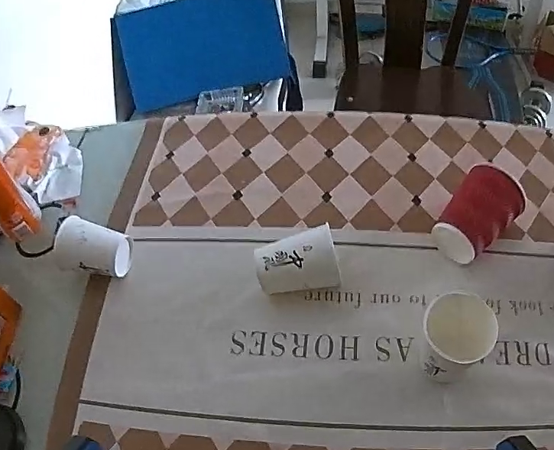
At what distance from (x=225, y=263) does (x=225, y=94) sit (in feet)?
2.480

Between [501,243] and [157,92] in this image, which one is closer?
[501,243]

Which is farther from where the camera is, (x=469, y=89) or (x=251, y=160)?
(x=469, y=89)

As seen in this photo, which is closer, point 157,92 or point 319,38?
point 157,92

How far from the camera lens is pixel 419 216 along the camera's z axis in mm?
586

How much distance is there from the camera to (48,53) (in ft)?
2.773

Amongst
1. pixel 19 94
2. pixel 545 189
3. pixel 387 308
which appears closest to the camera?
pixel 387 308

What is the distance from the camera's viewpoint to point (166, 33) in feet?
3.758

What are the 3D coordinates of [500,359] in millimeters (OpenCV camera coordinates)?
(246, 142, 460)

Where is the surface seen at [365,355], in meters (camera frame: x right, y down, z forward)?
(0.095, 0.138, 0.481)

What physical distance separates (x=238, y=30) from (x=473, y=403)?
1.067 m

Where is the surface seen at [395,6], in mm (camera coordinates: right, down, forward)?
(319, -625, 1192)

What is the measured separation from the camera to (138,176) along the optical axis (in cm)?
68.2

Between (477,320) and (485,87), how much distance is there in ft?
4.959

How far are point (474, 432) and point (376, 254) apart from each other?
23.9 cm

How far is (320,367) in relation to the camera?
47.8 cm

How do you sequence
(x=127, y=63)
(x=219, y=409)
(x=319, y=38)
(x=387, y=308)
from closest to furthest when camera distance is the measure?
1. (x=219, y=409)
2. (x=387, y=308)
3. (x=127, y=63)
4. (x=319, y=38)

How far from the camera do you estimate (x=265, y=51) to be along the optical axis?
1.210 metres

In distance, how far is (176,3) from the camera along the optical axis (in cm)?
112.6

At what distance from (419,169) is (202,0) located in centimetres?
82.2

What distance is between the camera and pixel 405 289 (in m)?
0.524

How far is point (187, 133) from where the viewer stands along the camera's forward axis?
72.7 cm

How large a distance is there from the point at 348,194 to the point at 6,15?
683mm
